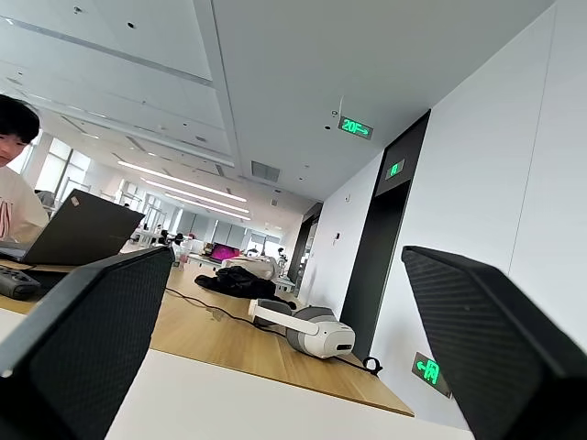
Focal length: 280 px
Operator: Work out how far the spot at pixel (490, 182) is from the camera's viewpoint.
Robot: 1322 mm from the camera.
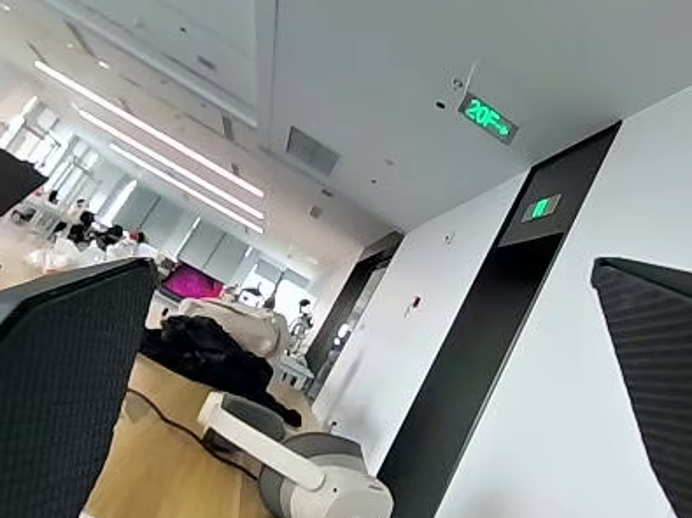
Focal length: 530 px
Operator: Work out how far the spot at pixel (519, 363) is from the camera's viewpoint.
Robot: 1927 mm from the camera.
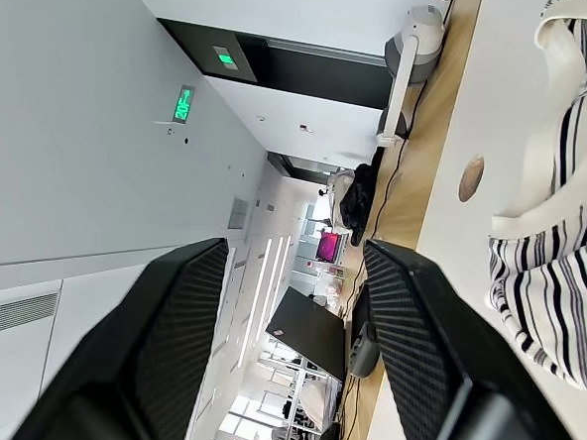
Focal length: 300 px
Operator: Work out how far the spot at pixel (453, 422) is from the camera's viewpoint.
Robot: 52 mm from the camera.
